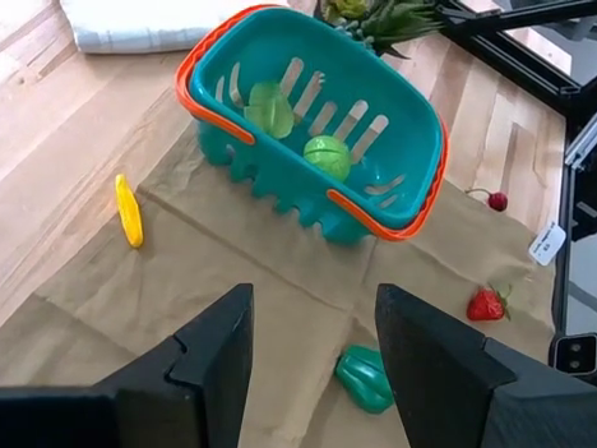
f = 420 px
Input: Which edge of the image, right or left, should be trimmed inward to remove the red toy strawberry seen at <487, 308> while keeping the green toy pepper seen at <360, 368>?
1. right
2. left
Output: 1
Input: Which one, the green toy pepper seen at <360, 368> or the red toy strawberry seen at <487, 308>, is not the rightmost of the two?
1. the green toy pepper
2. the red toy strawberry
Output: 1
